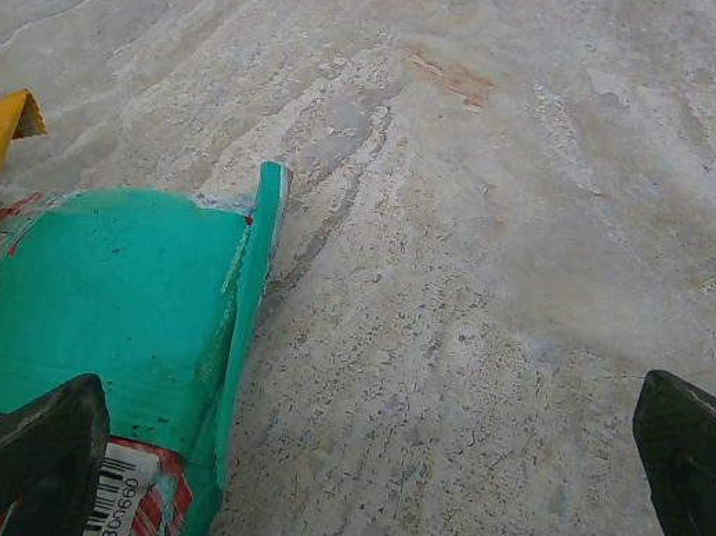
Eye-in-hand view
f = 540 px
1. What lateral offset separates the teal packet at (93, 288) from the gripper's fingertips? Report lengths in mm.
64 mm left, more or less.
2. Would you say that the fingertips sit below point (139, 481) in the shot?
No.
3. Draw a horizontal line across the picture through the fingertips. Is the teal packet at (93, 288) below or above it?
In the picture, the teal packet at (93, 288) is above the fingertips.
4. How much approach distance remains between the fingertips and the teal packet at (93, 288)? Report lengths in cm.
About 3.2 cm, forward only.
